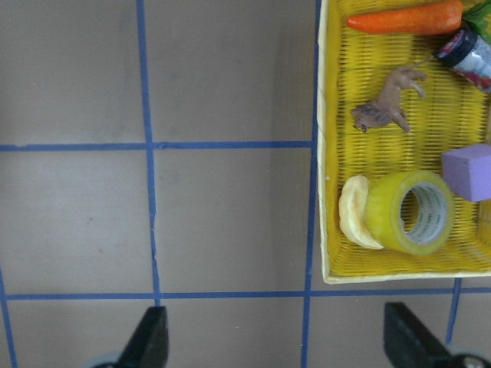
**Question:** How far is the brown toy animal from the end of the gripper fingers, in inches?
**Answer:** 14.9 inches

**Question:** For alignment with the yellow basket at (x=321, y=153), would you move the gripper left or right?
**Answer:** Right

**Question:** Distance of the carrot from the gripper fingertips, in inches?
**Answer:** 16.9 inches

**Question:** teleop check: sideways distance from claw to the small can, in inches?
**Answer:** 10.1 inches right

**Question:** Please report the distance between the lens and the yellow basket. Report lengths in inches.
**Answer:** 17.4 inches

**Question:** How far are the tips of the gripper jaws from the purple block, in inches?
**Answer:** 16.1 inches

